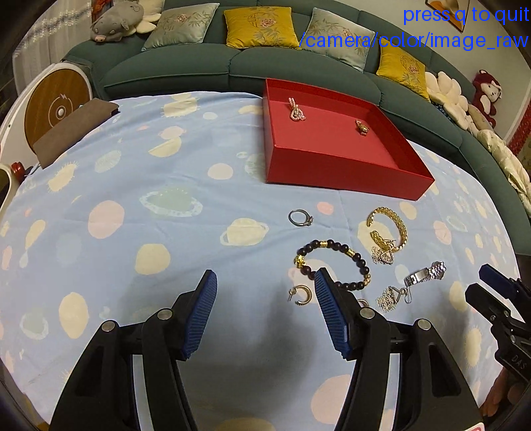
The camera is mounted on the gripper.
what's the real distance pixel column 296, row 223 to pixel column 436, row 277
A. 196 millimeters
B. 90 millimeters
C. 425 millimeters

A

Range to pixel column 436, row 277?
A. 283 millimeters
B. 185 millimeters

B

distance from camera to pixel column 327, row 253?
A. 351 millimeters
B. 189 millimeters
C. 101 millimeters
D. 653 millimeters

B

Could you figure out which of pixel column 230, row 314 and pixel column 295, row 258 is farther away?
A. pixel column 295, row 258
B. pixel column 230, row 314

A

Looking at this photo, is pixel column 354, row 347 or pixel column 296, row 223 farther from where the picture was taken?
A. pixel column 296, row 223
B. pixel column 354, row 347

A

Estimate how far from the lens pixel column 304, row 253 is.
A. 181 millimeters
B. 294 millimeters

A

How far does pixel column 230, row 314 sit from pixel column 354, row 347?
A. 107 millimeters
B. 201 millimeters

A

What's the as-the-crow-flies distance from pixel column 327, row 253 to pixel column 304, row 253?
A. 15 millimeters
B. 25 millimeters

B

